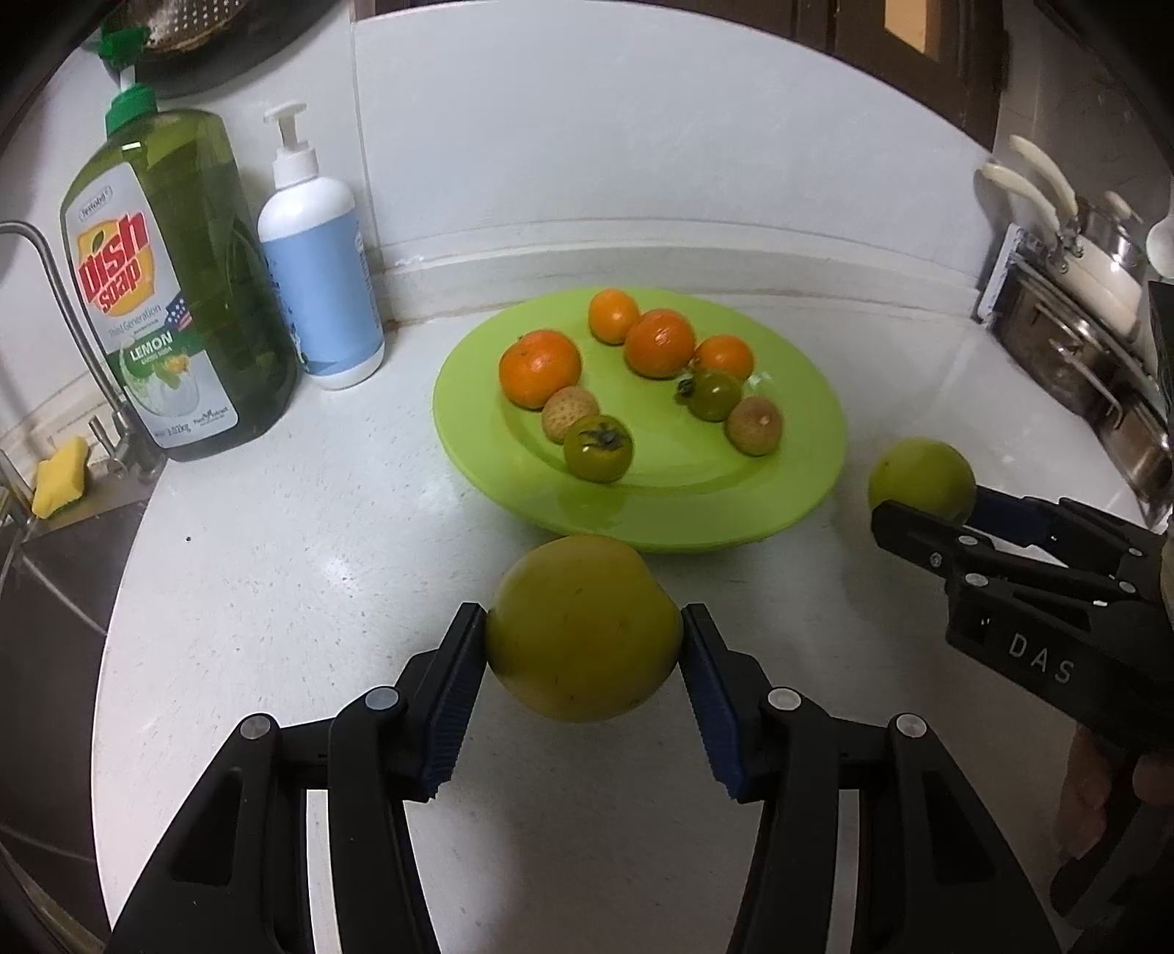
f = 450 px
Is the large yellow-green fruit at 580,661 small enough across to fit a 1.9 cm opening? No
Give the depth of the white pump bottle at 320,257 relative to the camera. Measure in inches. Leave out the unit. 7.4
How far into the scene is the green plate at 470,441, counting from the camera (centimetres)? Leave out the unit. 19.8
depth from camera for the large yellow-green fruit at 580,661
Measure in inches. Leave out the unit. 3.7
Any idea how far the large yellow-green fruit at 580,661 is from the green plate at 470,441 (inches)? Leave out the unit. 5.1
